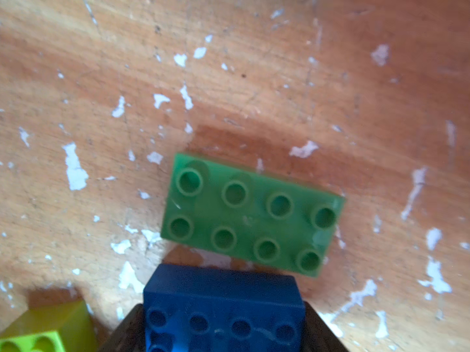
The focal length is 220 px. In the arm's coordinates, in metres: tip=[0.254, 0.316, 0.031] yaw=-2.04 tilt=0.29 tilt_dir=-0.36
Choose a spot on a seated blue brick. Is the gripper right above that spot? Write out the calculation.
Seated blue brick: pixel (226, 318)
Going straight down, the gripper lands at: (224, 315)
Offset right in the image ~ 0.001 m
Offset up in the image ~ 0.005 m
Image right, in the arm's axes = (cos(yaw), sin(yaw)) = (cos(-2.04), sin(-2.04)) = (-0.452, -0.892)
Image up, in the arm's axes = (-sin(yaw), cos(yaw)) = (0.892, -0.452)
Move = offset right * image right + offset up * image up = 0.001 * (-0.452, -0.892) + 0.005 * (0.892, -0.452) = (0.004, -0.003) m
Target = tip + move = (0.254, 0.316) + (0.004, -0.003) = (0.258, 0.313) m
Distance to move = sqrt(0.004**2 + (-0.003)**2) = 0.005 m
Lined up (within 0.02 m)? 0.005 < 0.02, so yes
